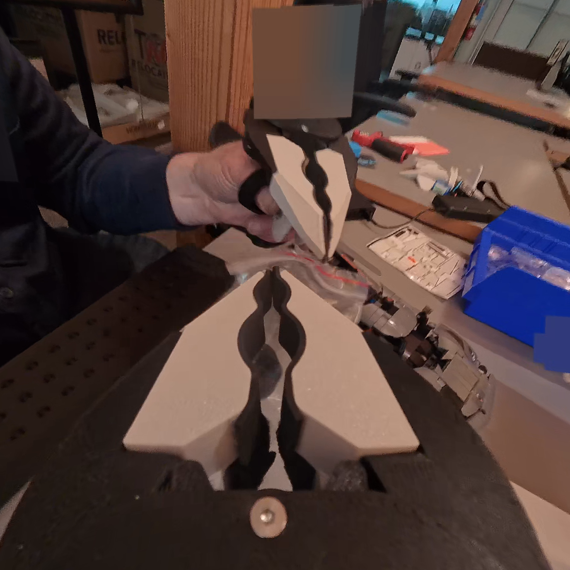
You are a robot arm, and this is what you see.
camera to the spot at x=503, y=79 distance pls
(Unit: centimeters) 196.9 cm
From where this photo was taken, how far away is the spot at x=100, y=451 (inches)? 2.3 in
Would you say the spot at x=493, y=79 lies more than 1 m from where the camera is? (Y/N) Y
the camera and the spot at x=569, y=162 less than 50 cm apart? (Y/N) N
